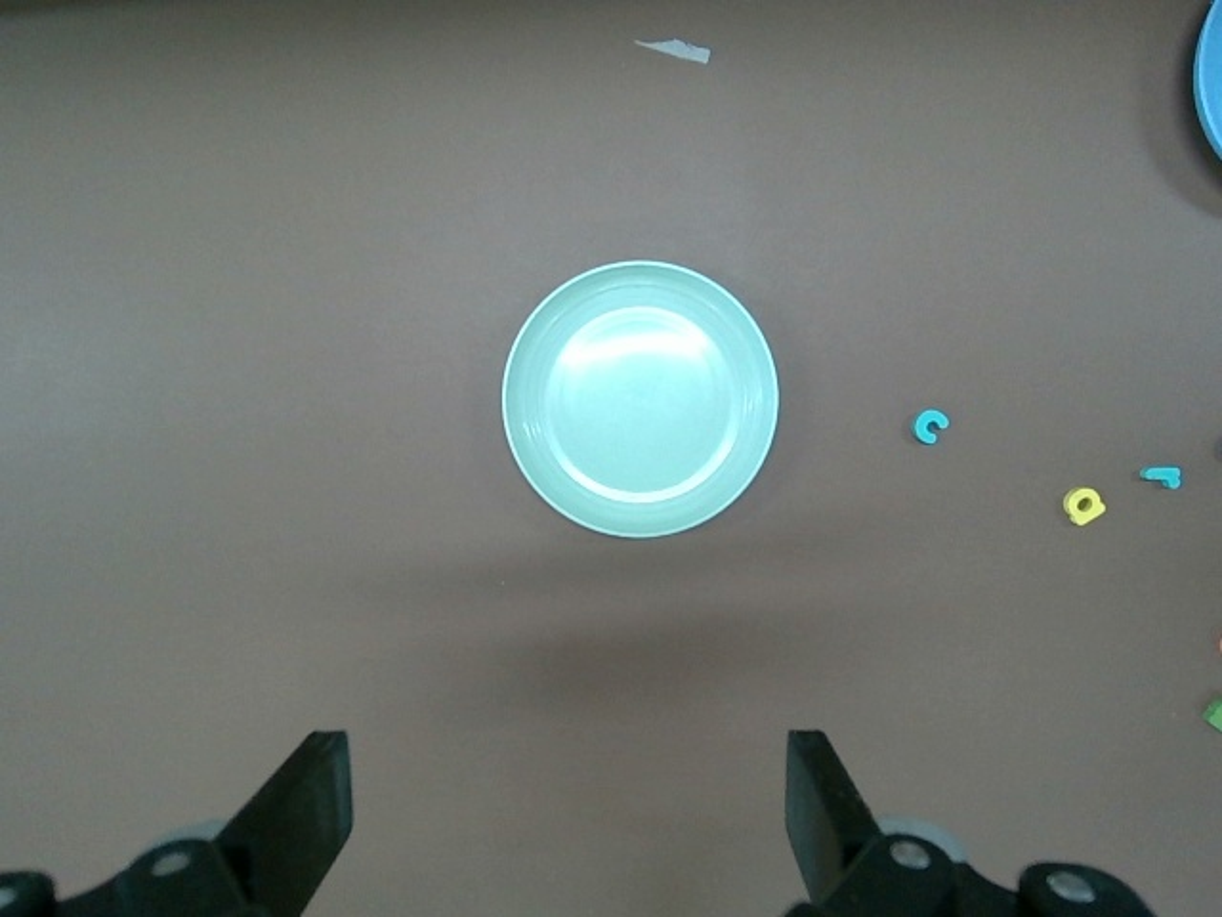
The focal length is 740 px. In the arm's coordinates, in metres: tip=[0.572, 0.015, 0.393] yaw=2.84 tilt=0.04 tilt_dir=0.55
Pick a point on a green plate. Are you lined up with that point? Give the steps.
Green plate: pixel (638, 396)
Going straight down, the gripper lands at: (618, 486)
Offset right in the image ~ 0.016 m
Offset up in the image ~ 0.067 m
Image right, in the arm's axes = (cos(yaw), sin(yaw)) = (cos(2.84), sin(2.84)) = (-0.955, 0.297)
Image up, in the arm's axes = (-sin(yaw), cos(yaw)) = (-0.297, -0.955)
Move = offset right * image right + offset up * image up = 0.016 * (-0.955, 0.297) + 0.067 * (-0.297, -0.955) = (-0.035, -0.059) m
Target = tip + move = (0.572, 0.015) + (-0.035, -0.059) = (0.537, -0.044) m
Length of the move = sqrt((-0.035)**2 + (-0.059)**2) = 0.069 m
Lined up (within 0.02 m)? 0.069 >= 0.02, so no
